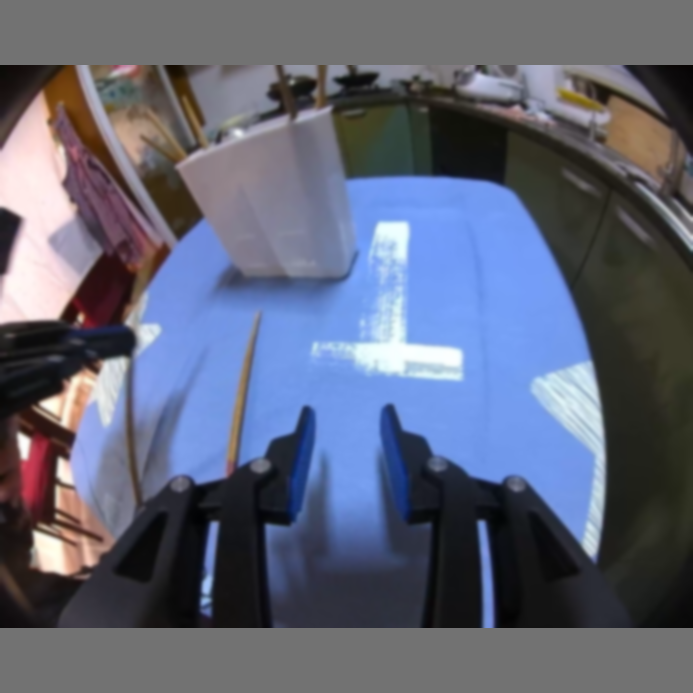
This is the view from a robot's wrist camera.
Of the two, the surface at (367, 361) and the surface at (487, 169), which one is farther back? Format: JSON {"answer": "surface at (487, 169)"}
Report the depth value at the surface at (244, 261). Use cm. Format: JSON {"answer_cm": 27.2}
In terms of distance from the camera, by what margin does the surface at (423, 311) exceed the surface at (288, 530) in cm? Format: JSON {"answer_cm": 7.3}
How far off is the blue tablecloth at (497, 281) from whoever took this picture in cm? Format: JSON {"answer_cm": 22.1}
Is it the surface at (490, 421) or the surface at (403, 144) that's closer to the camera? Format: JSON {"answer": "surface at (490, 421)"}
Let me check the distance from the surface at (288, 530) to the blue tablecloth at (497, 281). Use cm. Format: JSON {"answer_cm": 27.3}
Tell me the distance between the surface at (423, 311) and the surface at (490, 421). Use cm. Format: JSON {"answer_cm": 10.7}
